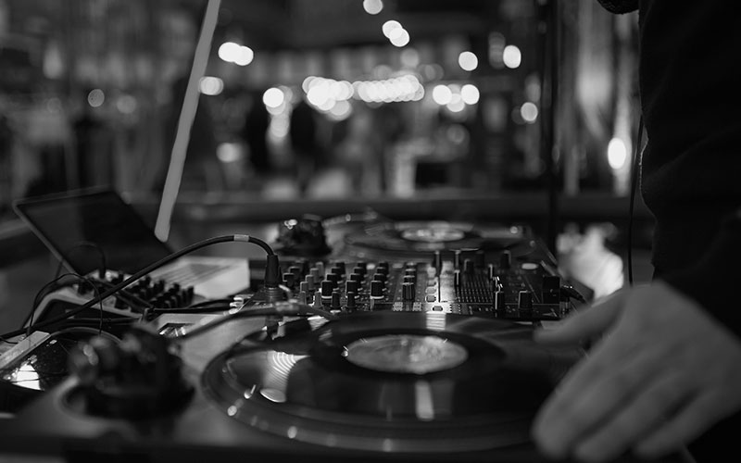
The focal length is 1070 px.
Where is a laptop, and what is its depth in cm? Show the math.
Pixel: (122, 241)
Edges: (13, 204), (248, 285)
Size in the image = √((248 − 13)² + (285 − 204)²) = 249 px
True size ≈ 33.1 cm
Depth = focal length × true size / size in the image = 1070 × 33.1 / 249 = 142.2 cm
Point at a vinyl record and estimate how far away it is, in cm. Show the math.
Pixel: (389, 381)
Edges: (203, 381), (567, 368)
Size in the image = √((567 − 203)² + (381 − 368)²) = 364 px
True size ≈ 30.5 cm
Depth = focal length × true size / size in the image = 1070 × 30.5 / 364 = 89.7 cm
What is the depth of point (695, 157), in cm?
100.4
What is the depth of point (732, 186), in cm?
98.3
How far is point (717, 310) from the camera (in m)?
0.826
